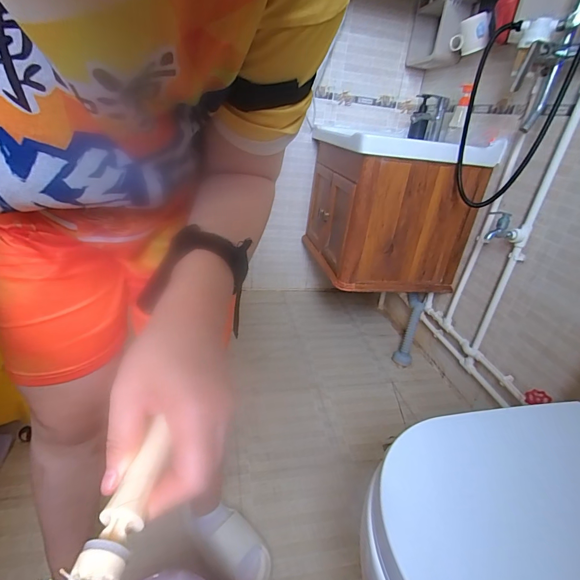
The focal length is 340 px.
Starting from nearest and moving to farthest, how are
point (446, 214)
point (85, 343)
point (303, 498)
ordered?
point (85, 343), point (303, 498), point (446, 214)

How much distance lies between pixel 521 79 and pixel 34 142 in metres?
0.990

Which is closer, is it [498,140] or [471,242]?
[498,140]

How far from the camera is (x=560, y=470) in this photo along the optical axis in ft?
2.132

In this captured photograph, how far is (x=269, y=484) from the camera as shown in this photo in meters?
0.878

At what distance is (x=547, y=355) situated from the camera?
919mm

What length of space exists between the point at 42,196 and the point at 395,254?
104.6cm

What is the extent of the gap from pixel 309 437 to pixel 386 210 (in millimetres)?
731

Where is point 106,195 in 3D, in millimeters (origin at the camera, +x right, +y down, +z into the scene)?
(-143, -73, 267)

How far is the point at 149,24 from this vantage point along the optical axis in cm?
17.2

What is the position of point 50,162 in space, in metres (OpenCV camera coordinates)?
(-0.160, -0.085, 0.229)

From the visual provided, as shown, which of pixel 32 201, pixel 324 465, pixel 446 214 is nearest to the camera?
pixel 32 201

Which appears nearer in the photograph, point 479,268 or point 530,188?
point 530,188

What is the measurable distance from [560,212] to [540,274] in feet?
0.572

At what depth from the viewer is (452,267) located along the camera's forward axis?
120.6cm

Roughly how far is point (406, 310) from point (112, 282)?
1328 millimetres

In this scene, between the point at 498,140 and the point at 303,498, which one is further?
the point at 498,140

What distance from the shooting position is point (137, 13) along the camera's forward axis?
0.544 ft

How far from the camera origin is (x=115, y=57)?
174 mm

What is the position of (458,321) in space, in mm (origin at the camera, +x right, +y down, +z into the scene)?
(588, 108, 1194)

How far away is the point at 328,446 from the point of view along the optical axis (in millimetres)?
994

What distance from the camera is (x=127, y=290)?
1.614ft

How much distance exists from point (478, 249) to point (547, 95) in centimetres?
45.3
